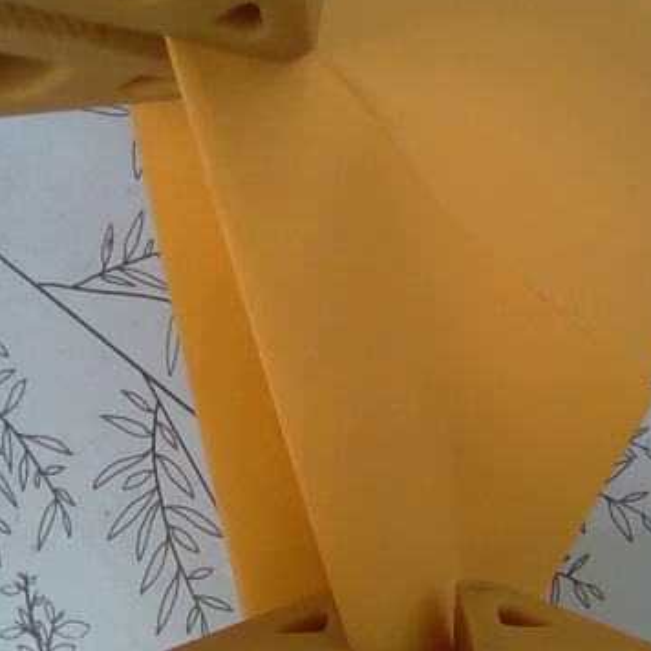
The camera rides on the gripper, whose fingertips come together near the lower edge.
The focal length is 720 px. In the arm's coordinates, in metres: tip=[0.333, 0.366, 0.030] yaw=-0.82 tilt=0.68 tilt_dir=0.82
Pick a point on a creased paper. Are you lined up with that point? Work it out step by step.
Creased paper: at (516, 233)
Spot straight below the gripper: (412, 621)
Error right in the image ~ 0.016 m
Error up in the image ~ 0.054 m
Image right, in the arm's axes = (cos(yaw), sin(yaw)) = (cos(-0.82), sin(-0.82)) = (0.682, -0.731)
Image up, in the arm's axes = (-sin(yaw), cos(yaw)) = (0.731, 0.682)
Move = error right * image right + error up * image up = 0.016 * (0.682, -0.731) + 0.054 * (0.731, 0.682) = (0.050, 0.025) m
Goal = tip + move = (0.333, 0.366) + (0.050, 0.025) = (0.383, 0.391) m
Distance to move = sqrt(0.050**2 + 0.025**2) = 0.056 m
Lined up (within 0.02 m)? 0.056 >= 0.02, so no
